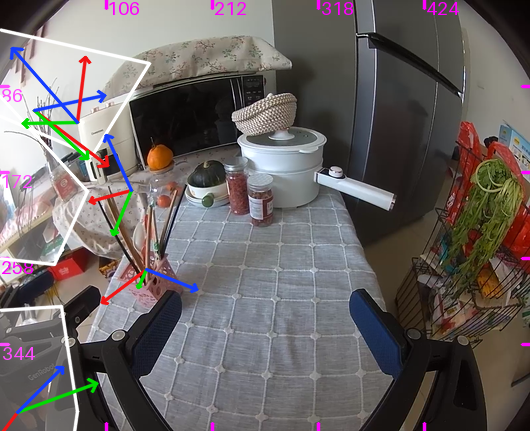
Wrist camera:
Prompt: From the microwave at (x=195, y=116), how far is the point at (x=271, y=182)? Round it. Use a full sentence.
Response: In the real scene, the microwave at (x=195, y=116) and the point at (x=271, y=182) are separated by 37 centimetres, point to point.

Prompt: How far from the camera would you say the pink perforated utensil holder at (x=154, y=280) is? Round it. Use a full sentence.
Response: The pink perforated utensil holder at (x=154, y=280) appears at a camera distance of 29 centimetres.

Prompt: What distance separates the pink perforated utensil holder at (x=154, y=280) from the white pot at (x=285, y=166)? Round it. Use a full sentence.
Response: As the crow flies, the pink perforated utensil holder at (x=154, y=280) to the white pot at (x=285, y=166) is 36 centimetres.

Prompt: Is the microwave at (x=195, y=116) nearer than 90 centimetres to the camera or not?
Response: yes

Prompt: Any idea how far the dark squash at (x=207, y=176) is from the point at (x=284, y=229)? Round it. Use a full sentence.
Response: Measured in 3D, the distance from the dark squash at (x=207, y=176) to the point at (x=284, y=229) is 26 centimetres.

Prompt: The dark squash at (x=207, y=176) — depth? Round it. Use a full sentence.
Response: The dark squash at (x=207, y=176) lies at roughly 53 centimetres from the camera.

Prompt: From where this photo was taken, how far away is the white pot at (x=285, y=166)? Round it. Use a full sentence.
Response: Looking through the camera, the white pot at (x=285, y=166) is about 45 centimetres away.

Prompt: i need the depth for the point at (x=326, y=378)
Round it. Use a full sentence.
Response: The distance between the lens and the point at (x=326, y=378) is 23 centimetres.

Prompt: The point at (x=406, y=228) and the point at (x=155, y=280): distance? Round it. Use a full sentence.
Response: The segment joining the point at (x=406, y=228) and the point at (x=155, y=280) has a length of 111 centimetres.

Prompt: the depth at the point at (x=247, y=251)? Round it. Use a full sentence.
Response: The camera is separated from the point at (x=247, y=251) by 44 centimetres.

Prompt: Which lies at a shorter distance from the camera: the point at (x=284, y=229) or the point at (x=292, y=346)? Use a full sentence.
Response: Comparing the point at (x=284, y=229) and the point at (x=292, y=346), the smaller distance from the camera belongs to the point at (x=292, y=346).

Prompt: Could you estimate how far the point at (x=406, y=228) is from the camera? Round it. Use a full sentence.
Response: The camera sees the point at (x=406, y=228) at a depth of 90 centimetres.

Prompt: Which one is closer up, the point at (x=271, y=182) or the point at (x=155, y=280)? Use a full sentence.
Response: Of the point at (x=155, y=280) and the point at (x=271, y=182), the one nearer the lens is the point at (x=155, y=280).

